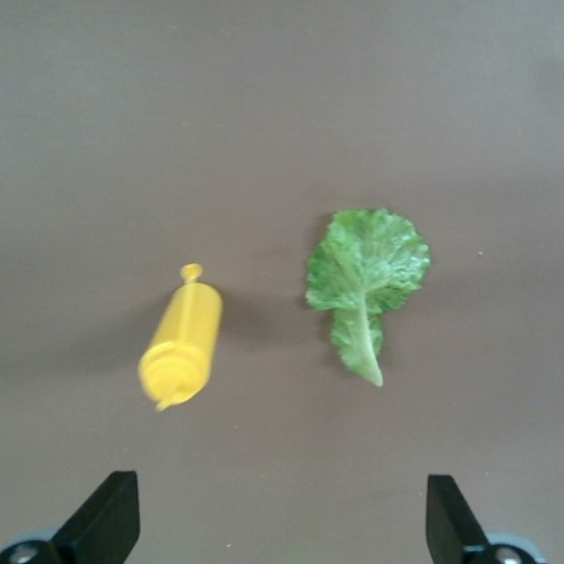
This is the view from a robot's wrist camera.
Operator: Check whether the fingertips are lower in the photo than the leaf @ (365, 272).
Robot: yes
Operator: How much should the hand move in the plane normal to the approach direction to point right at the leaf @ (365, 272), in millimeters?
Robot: right by 57, then up by 57
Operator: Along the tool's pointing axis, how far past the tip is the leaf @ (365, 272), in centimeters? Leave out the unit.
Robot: 31
